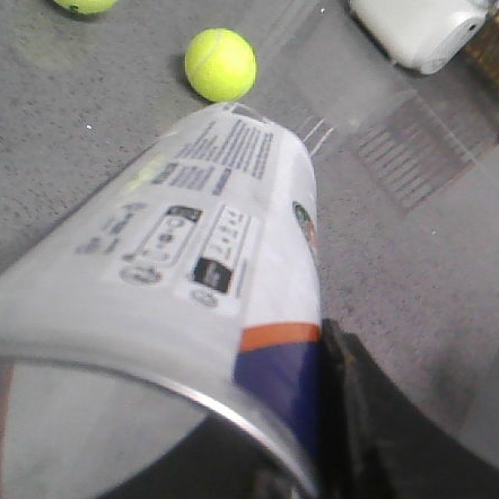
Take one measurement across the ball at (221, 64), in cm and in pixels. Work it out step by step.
Physical size ~ 6.5 cm
Edges: (184, 64), (255, 64)
Size in the image = 255 - 184 = 71 px
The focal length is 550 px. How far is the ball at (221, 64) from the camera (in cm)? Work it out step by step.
Distance from the camera = focal length * physical size / size in the image = 550 * 6.5 / 71 = 50.4 cm
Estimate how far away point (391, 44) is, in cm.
90.3
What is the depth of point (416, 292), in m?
0.556
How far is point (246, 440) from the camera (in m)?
0.074
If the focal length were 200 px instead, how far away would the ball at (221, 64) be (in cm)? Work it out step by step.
Distance from the camera = focal length * physical size / size in the image = 200 * 6.5 / 71 = 18.3 cm
